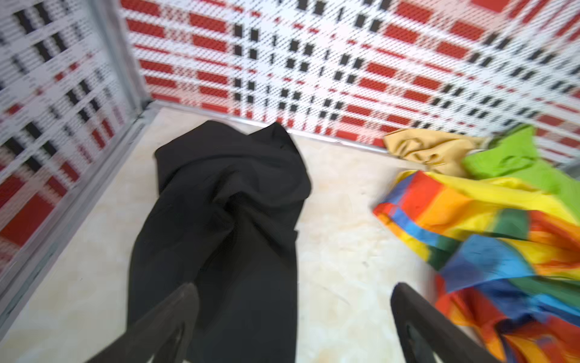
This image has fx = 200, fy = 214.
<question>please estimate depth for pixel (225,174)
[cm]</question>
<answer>Roughly 30.8 centimetres.</answer>
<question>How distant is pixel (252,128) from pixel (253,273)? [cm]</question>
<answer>It's about 34.8 centimetres.</answer>
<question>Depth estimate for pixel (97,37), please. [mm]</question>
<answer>364 millimetres or so.</answer>
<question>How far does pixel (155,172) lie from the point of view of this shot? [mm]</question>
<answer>Close to 367 millimetres.</answer>
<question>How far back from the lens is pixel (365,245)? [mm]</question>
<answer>Approximately 381 millimetres.</answer>
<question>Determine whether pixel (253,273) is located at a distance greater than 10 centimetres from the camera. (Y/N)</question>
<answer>Y</answer>
